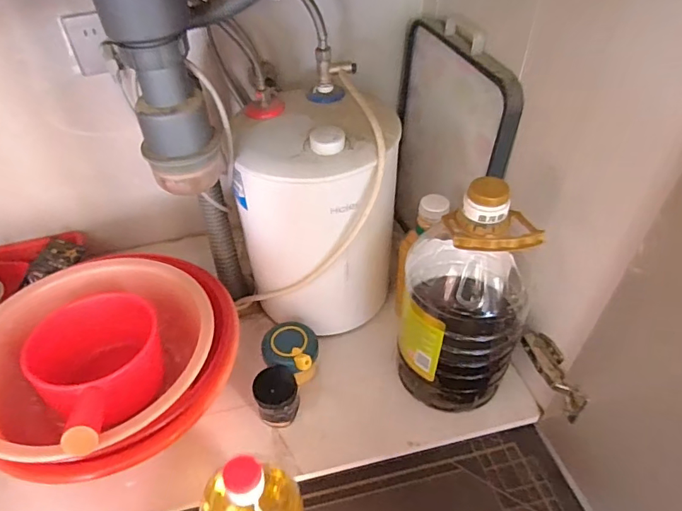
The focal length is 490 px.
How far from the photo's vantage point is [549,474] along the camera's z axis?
73.7 centimetres

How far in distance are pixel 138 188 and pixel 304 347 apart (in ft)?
1.78

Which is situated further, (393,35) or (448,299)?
(393,35)

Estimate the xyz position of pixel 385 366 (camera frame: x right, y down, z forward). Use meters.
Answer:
(0.072, 0.185, 0.812)

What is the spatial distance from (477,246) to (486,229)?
0.160 ft

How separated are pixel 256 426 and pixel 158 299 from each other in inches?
9.87

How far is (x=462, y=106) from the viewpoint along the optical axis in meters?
0.71

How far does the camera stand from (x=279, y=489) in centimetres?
50.0

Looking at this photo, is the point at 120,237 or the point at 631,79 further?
the point at 120,237

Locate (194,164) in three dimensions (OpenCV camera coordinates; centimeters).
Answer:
(-16.2, -10.0, 52.6)

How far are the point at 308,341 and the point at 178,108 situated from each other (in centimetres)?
39.0

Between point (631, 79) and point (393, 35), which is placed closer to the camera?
point (631, 79)

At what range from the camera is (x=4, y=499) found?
65.0 centimetres

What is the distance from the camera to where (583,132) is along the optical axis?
1.750ft

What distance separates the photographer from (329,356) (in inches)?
32.48

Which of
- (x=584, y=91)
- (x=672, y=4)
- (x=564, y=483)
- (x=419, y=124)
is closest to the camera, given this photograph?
(x=672, y=4)

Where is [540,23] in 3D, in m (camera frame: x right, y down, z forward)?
(0.219, -0.257, 0.566)

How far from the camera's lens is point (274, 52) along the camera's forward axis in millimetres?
820

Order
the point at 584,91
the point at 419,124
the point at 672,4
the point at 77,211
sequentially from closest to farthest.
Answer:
1. the point at 672,4
2. the point at 584,91
3. the point at 419,124
4. the point at 77,211

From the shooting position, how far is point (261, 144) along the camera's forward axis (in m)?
0.62

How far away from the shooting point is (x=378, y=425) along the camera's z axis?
2.371 ft

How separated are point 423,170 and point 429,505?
20.62 inches

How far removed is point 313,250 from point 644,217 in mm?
377
